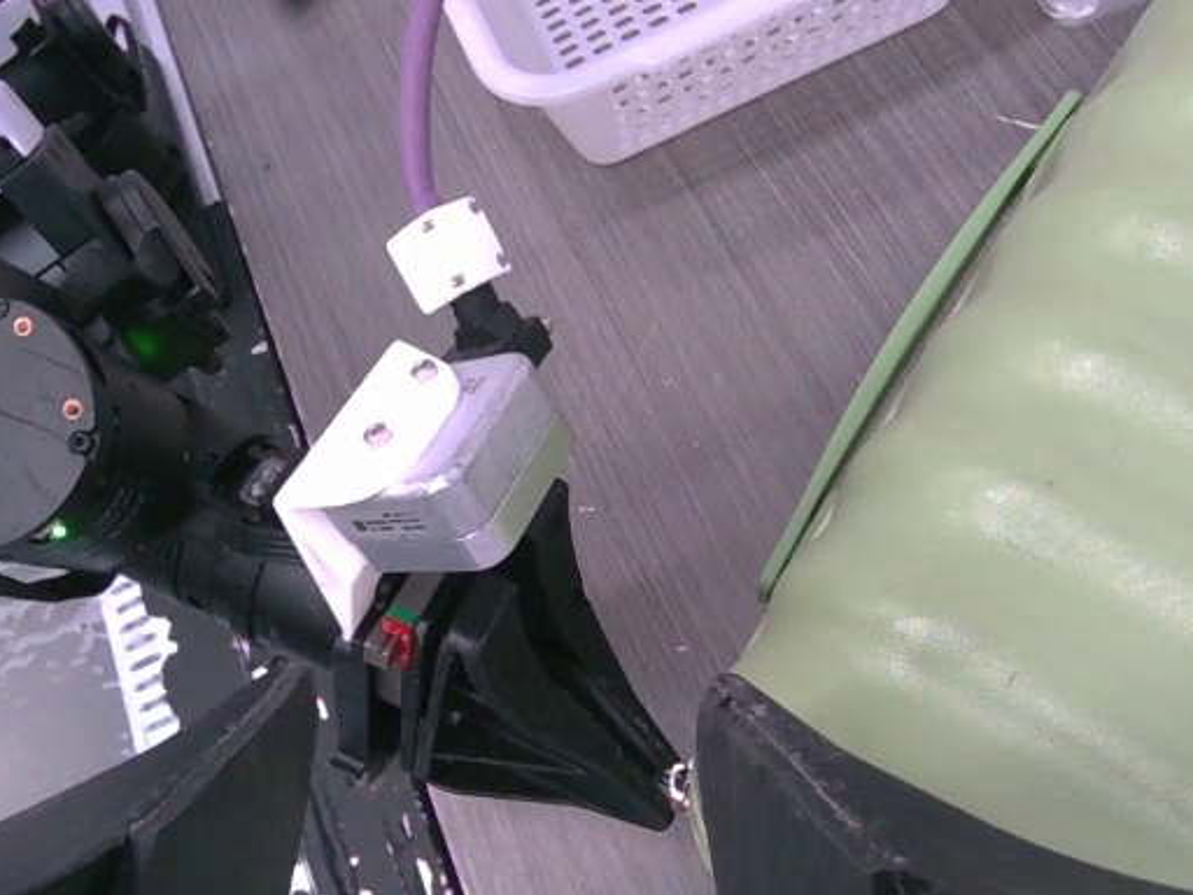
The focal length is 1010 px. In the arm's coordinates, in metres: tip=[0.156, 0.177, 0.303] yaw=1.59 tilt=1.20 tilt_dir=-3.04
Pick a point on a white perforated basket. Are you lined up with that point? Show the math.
White perforated basket: pixel (630, 68)
Spot straight below the gripper: (623, 798)
Offset right in the picture ≈ 0.011 m
Offset up in the picture ≈ 0.285 m
Picture right, in the arm's axes = (cos(yaw), sin(yaw)) = (cos(1.59), sin(1.59)) = (-0.019, 1.000)
Picture up, in the arm's axes = (-sin(yaw), cos(yaw)) = (-1.000, -0.019)
Move = offset right × picture right + offset up × picture up = 0.011 × (-0.019, 1.000) + 0.285 × (-1.000, -0.019) = (-0.285, 0.006) m
Target = tip + move = (0.156, 0.177) + (-0.285, 0.006) = (-0.129, 0.183) m
Distance to move = √((-0.285)² + 0.006²) = 0.285 m
Lined up (within 0.02 m)? 0.285 ≥ 0.02, so no
